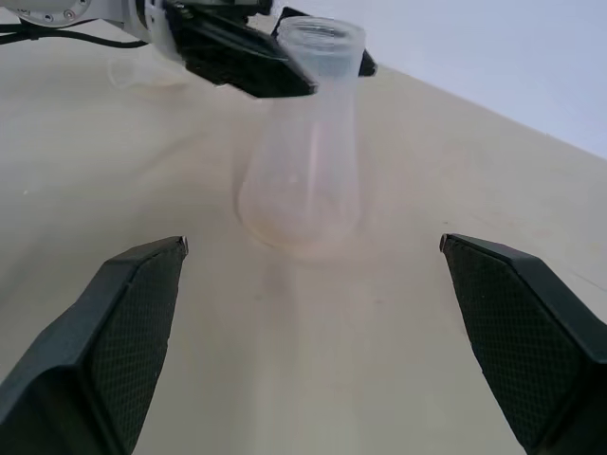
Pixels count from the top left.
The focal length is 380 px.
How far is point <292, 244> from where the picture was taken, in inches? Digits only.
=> 10.4
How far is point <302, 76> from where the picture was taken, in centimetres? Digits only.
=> 17.2
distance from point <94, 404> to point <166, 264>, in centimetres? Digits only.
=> 3.5
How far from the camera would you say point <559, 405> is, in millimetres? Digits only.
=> 61
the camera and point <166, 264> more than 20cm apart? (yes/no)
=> No
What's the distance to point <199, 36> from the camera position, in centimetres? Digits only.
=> 18.0
